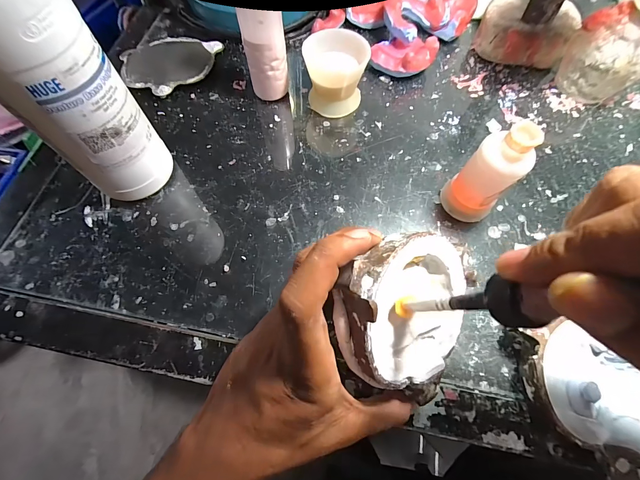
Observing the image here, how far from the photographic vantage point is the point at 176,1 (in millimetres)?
354

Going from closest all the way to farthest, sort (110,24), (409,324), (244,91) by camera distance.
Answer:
(409,324) < (244,91) < (110,24)

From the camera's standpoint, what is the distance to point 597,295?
0.078m

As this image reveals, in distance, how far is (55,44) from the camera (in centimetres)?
15.5

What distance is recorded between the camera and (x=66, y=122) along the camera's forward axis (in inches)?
7.28

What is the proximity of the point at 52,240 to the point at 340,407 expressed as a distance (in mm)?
266

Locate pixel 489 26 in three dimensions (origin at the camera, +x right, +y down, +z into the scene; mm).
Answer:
(185, -233, 333)

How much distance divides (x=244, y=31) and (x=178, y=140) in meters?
0.116

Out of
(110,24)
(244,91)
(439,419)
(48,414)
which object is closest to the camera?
(439,419)

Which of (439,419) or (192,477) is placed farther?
(439,419)

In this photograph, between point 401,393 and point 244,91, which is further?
point 244,91

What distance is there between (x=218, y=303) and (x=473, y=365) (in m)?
0.196

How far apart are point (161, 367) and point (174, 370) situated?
0.010m

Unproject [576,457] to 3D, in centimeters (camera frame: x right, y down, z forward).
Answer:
(16.7, 14.1, 19.8)

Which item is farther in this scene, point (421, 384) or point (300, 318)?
point (421, 384)

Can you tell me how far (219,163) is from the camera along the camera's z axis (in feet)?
0.952

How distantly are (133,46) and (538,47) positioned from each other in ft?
1.489

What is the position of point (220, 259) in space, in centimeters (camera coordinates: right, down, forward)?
(-8.2, 1.6, 25.1)

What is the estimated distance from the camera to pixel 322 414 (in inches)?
6.10

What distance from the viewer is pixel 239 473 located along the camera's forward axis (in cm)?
16.3

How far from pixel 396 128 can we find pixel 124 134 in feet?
0.785

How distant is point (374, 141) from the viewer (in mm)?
305

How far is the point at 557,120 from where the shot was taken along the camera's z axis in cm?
31.7
